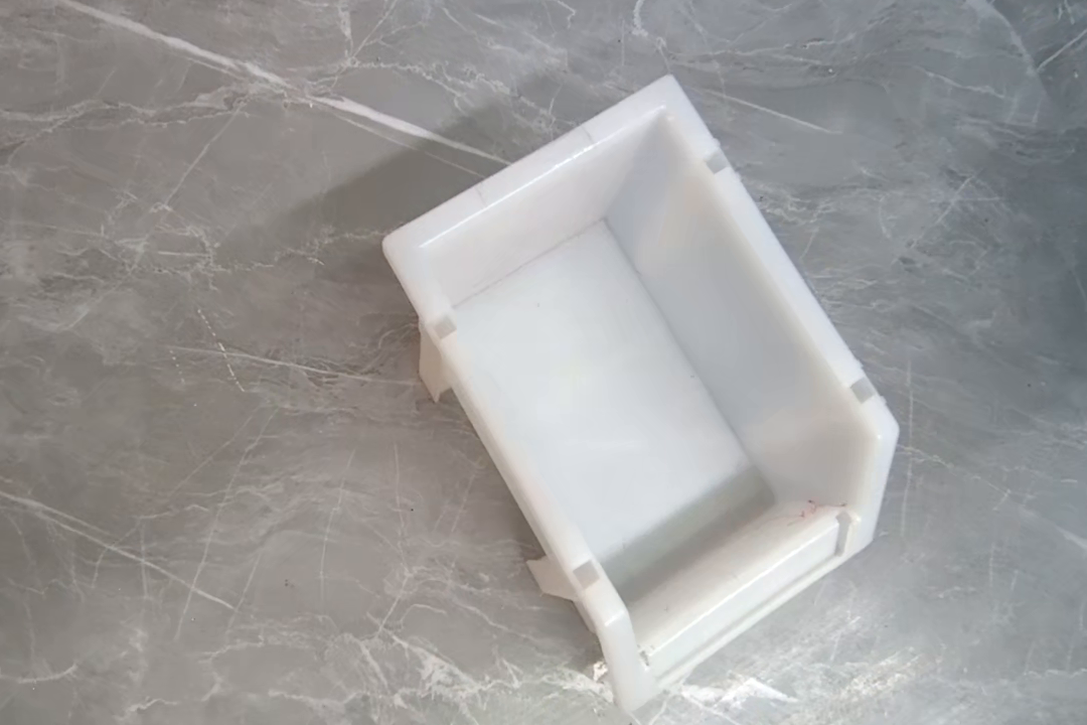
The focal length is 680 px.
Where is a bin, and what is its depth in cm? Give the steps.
Location: (525, 174)
Edges: (503, 170), (785, 603)
Apparent span = √((785 − 503)² + (603 − 170)²) = 517 px
True span ≈ 18.6 cm
Depth = focal length × true span ÷ apparent span = 680 × 18.6 ÷ 517 = 24.5 cm
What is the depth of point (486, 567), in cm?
29.2
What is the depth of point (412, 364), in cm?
30.3
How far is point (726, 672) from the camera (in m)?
0.29
